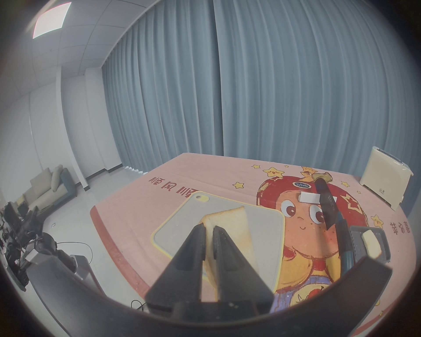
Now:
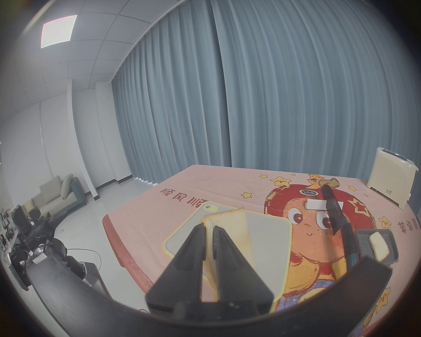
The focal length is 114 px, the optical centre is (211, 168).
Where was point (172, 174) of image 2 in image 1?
[162, 162]
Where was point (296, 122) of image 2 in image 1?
[291, 114]
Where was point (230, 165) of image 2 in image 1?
[222, 154]
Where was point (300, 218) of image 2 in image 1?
[293, 211]
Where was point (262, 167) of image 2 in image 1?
[254, 157]
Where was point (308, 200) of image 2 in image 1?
[302, 193]
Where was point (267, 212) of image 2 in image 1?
[259, 204]
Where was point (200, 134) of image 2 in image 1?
[192, 122]
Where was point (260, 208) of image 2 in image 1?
[253, 199]
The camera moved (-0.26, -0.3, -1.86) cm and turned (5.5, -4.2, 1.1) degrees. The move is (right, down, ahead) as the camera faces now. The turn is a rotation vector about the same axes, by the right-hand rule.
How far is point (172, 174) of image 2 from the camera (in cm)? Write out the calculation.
Same point in image 1: (162, 162)
Lens distortion: small
Corrected for the turn = (162, 162) rotated by (-5.5, 4.2, -1.1) degrees = (172, 174)
Shift in x = 172 - 172 = 0 px, too small to triangulate
Estimated depth ~ 176.1 cm
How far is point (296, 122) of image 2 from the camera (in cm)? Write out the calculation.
Same point in image 1: (291, 114)
Lens distortion: too large to triangulate
Estimated depth ~ 71.8 cm
